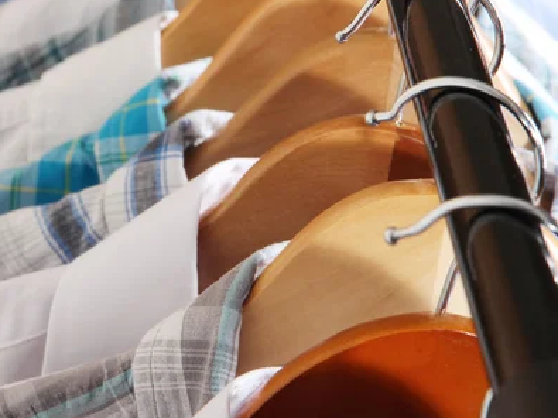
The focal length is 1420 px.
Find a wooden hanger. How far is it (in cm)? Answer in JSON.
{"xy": [301, 184], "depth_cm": 55.2}
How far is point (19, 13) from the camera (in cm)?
80.2
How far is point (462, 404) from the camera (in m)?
0.46
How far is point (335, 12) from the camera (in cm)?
60.7
